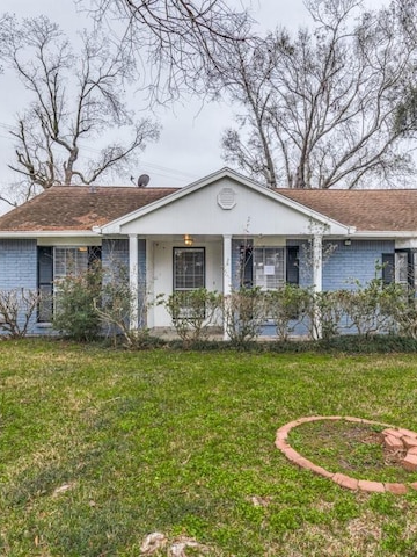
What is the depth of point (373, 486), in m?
3.03
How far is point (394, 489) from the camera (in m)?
3.00
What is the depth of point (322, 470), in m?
3.28
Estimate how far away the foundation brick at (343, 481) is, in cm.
310.4
